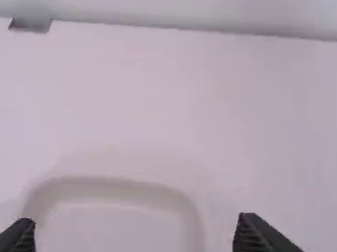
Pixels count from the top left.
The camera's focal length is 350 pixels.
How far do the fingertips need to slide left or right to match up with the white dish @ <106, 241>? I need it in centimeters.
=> 3.1 centimeters left.
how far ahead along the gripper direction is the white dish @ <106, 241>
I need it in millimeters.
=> 197 millimeters.
